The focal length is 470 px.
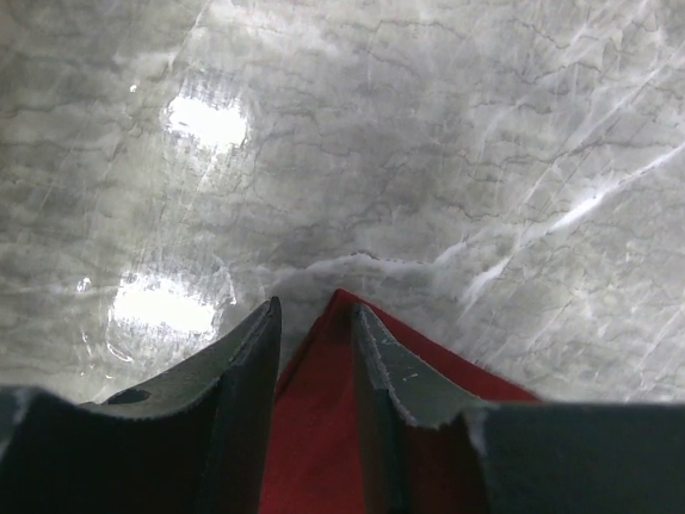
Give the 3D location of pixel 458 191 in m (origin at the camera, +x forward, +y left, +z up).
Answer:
(0.149, -0.037, 0.021)

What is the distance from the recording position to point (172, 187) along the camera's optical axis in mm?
139

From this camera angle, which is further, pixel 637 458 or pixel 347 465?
pixel 347 465

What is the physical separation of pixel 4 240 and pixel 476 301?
0.151m

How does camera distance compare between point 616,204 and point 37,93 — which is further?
point 616,204

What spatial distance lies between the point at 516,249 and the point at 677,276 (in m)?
0.062

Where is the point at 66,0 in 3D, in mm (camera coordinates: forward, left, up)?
(124, 75, 70)

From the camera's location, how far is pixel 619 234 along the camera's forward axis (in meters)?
0.159

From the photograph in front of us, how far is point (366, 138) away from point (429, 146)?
0.064 feet

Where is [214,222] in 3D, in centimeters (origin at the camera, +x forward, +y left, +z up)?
(14.3, 4.0, 1.1)

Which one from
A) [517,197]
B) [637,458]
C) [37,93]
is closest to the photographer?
[637,458]

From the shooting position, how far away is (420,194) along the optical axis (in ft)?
0.486

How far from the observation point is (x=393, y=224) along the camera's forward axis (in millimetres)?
150

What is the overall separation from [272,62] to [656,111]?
122mm

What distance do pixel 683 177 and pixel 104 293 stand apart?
0.193m

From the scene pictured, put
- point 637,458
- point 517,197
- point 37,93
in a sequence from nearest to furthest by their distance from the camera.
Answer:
point 637,458
point 37,93
point 517,197

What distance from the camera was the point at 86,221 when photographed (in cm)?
13.9

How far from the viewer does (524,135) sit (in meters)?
0.147

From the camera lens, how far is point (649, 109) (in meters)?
0.149

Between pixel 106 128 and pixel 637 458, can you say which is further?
pixel 106 128

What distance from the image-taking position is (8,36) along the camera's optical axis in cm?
12.5

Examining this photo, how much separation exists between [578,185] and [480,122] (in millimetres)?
40

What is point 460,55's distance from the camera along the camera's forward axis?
13.9cm
